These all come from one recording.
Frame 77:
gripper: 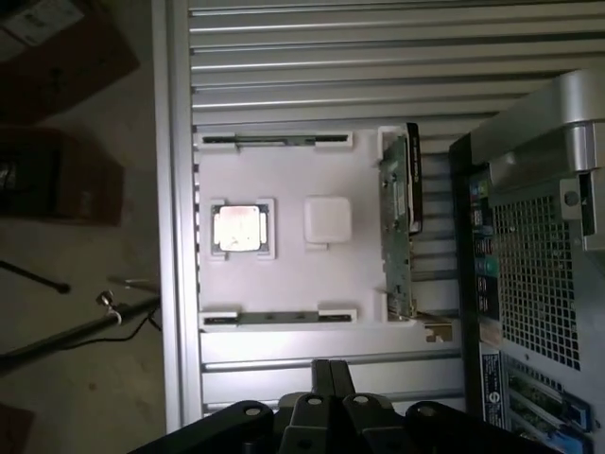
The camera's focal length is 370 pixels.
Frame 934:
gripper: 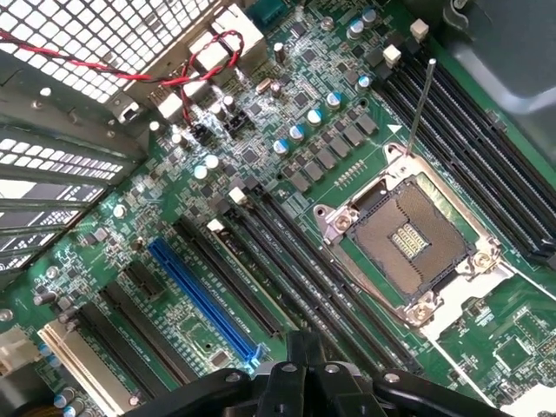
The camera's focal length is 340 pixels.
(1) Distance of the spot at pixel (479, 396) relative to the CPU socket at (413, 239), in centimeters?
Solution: 10.3
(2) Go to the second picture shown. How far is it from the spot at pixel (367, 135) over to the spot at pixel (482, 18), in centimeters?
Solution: 8.0
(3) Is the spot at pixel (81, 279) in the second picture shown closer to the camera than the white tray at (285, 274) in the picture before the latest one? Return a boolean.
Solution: true
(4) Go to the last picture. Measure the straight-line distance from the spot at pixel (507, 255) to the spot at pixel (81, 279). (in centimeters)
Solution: 26.4
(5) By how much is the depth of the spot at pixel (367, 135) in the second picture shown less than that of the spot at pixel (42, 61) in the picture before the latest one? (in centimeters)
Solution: 84.0
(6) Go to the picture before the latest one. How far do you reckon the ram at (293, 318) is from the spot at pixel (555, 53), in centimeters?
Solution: 37.9
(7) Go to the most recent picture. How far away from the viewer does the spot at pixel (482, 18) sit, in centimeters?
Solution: 17.2
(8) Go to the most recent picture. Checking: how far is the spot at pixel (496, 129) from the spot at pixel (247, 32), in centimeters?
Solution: 15.2
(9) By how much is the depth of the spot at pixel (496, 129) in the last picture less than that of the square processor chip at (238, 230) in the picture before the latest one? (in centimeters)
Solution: 15.4
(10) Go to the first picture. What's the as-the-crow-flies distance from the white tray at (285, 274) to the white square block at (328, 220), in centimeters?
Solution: 15.2
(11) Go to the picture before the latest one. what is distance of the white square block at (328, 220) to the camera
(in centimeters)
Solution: 22.2
